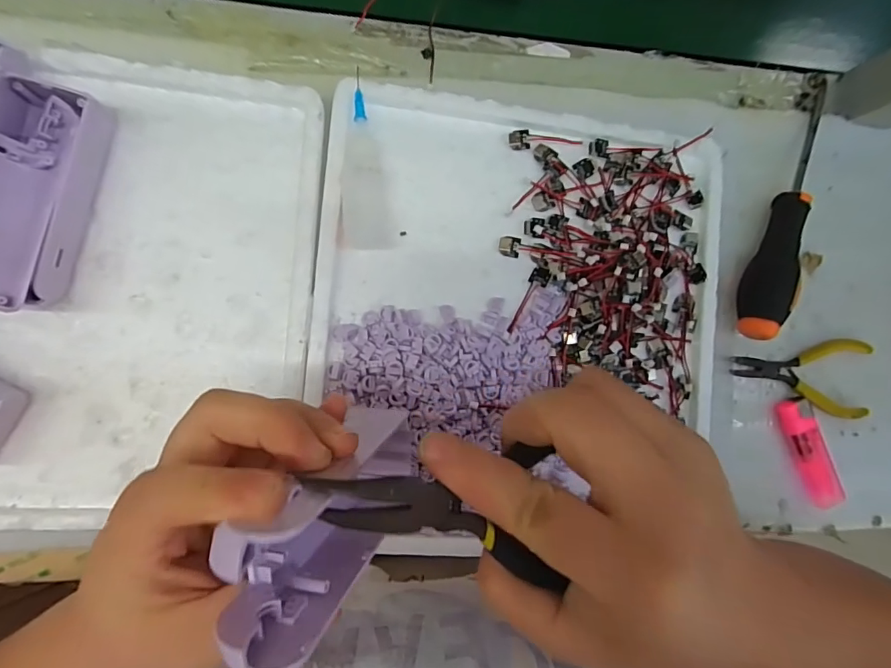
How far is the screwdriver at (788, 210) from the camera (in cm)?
32.7
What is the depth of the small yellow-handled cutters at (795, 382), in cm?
34.1
